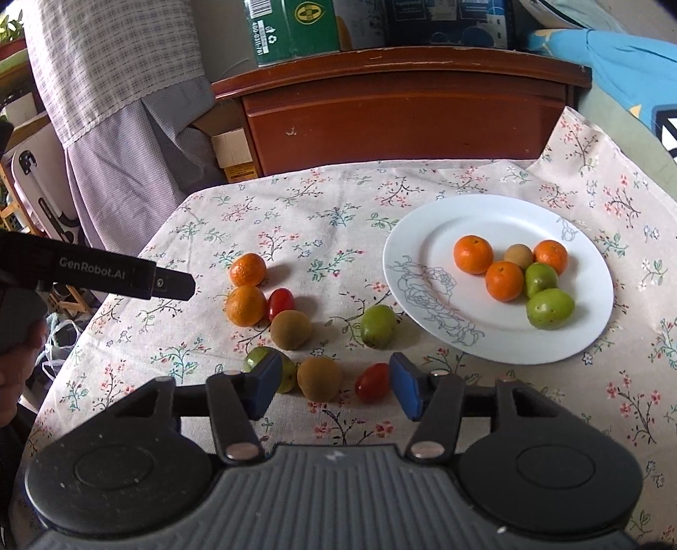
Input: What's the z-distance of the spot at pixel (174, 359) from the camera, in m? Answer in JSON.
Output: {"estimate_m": 0.23}
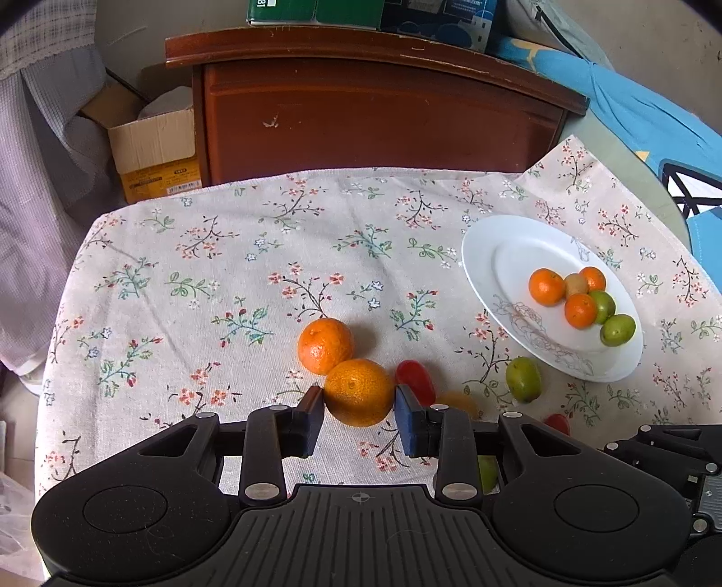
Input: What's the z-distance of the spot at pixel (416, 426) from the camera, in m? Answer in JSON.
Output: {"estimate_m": 0.11}
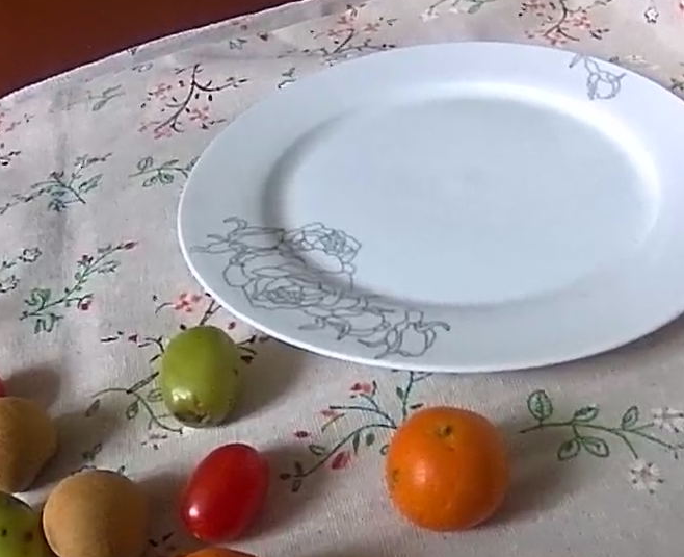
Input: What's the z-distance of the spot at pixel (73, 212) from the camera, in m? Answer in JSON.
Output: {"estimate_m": 0.33}
